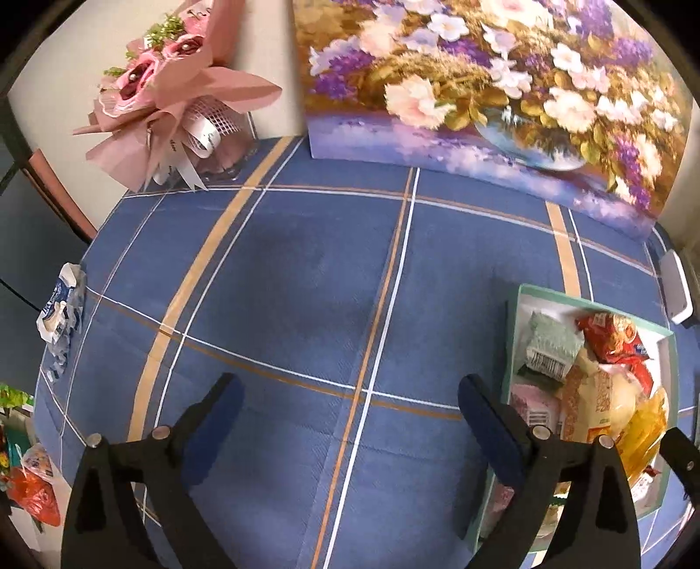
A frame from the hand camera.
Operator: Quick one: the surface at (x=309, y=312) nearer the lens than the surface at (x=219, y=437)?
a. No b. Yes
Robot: a.
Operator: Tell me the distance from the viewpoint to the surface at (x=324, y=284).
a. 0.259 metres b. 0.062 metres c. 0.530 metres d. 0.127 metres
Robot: a.
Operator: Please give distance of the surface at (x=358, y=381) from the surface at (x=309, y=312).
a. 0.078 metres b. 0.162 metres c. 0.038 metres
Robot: a.
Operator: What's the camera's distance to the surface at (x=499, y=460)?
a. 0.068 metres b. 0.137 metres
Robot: a.
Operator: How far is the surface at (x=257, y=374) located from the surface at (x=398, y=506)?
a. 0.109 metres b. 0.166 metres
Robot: b.
